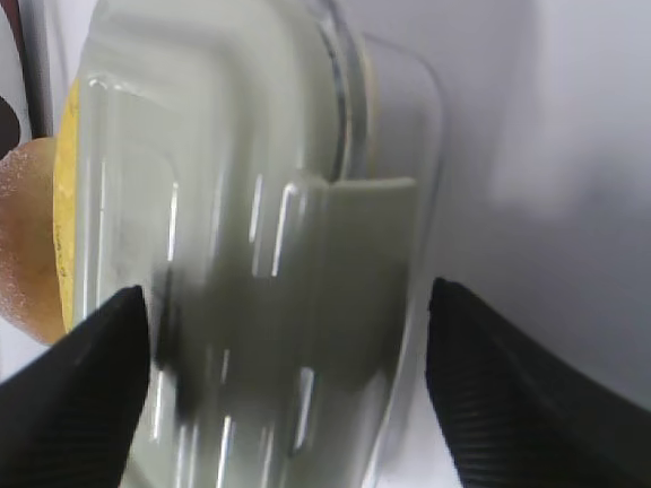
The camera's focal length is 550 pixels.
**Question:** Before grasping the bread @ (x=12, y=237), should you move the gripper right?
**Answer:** Nope

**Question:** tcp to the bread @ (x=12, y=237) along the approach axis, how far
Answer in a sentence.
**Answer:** The approach-axis offset between the TCP and the bread @ (x=12, y=237) is 0.154 m.

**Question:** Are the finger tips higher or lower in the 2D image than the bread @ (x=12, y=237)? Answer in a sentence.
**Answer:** The finger tips are lower in the 2D image.

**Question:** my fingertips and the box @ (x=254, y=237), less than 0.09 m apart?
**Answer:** Yep

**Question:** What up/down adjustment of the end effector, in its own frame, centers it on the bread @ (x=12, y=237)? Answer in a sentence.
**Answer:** The gripper's vertical error to the bread @ (x=12, y=237), expressed in its own frame, is 0.058 m down.

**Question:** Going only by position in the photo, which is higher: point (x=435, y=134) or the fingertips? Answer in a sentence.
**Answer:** In the photo, point (x=435, y=134) appears higher than the fingertips.

